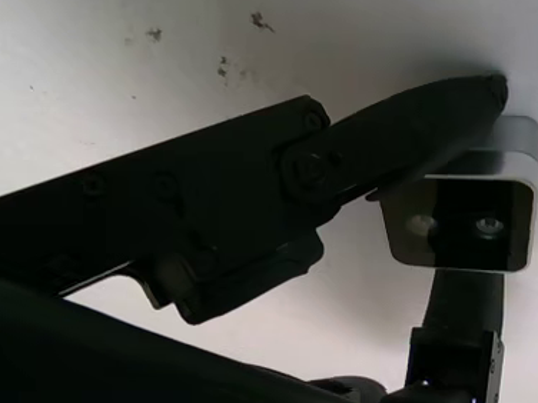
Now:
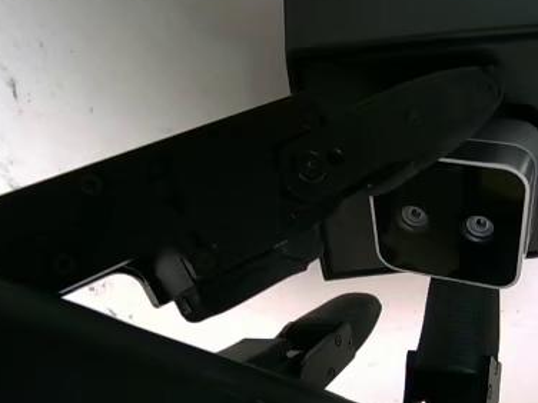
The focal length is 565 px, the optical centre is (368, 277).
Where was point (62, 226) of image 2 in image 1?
on the gripper
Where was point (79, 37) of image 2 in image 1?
out of view
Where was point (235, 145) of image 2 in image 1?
on the gripper
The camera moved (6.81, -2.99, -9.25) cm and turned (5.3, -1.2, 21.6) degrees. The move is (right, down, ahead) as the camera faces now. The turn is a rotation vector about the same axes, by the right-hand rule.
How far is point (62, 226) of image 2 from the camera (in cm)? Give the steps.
In image 1: it moves with the camera, so can't triangulate
Depth by eye: about 7.1 cm
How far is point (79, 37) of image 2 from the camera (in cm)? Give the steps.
In image 1: out of view, so can't triangulate
Depth by eye: about 15.6 cm
